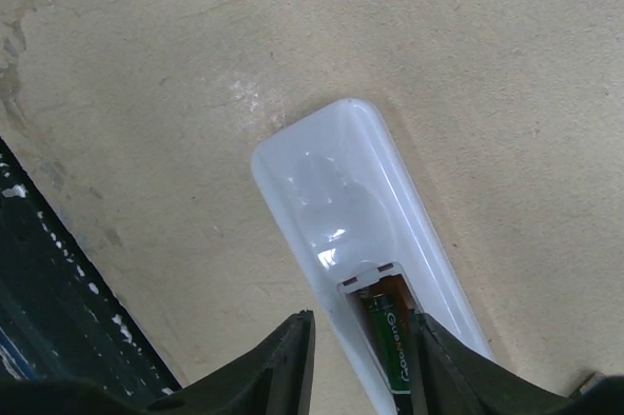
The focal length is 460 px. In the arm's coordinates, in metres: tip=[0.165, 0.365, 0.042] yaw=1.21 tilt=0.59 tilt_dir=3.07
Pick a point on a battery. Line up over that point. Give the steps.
Battery: at (382, 307)
Spot straight below the gripper: (366, 298)
Gap right in the picture ≈ 0.005 m
Gap up in the picture ≈ -0.002 m
Picture right, in the arm's axes = (cos(yaw), sin(yaw)) = (cos(1.21), sin(1.21)) = (0.353, 0.936)
Picture up, in the arm's axes = (-sin(yaw), cos(yaw)) = (-0.936, 0.353)
Move = gap right × picture right + gap up × picture up = 0.005 × (0.353, 0.936) + (-0.002) × (-0.936, 0.353) = (0.004, 0.004) m
New position = tip + move = (0.165, 0.365) + (0.004, 0.004) = (0.169, 0.369) m
Length of the move = √(0.004² + 0.004²) = 0.006 m
Lined up already (within 0.02 m)? 0.006 < 0.02, so yes
